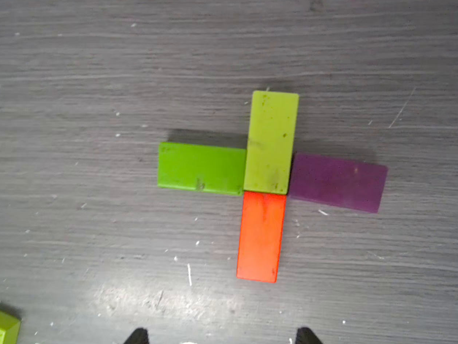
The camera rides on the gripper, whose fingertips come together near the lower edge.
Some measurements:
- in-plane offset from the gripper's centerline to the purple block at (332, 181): 0.066 m right and 0.027 m up
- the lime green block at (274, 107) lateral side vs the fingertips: right
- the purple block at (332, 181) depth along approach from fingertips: 0.084 m
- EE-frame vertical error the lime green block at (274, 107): 0.067 m up
